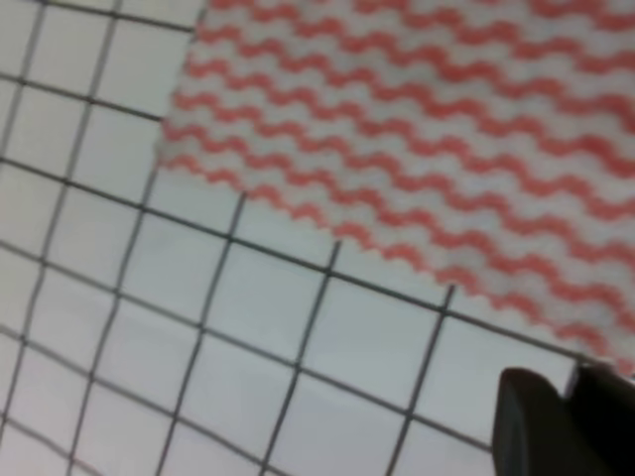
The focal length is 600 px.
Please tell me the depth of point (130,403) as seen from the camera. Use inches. 11.5 inches, roughly.
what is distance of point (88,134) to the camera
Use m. About 0.300 metres from the camera.
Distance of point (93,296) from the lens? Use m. The camera is 0.300 metres from point (93,296).
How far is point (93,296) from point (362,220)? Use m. I'd say 0.141 metres.
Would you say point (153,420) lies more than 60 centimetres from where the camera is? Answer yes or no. no
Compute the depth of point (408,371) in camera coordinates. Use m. Roughly 0.245 metres from the viewpoint.
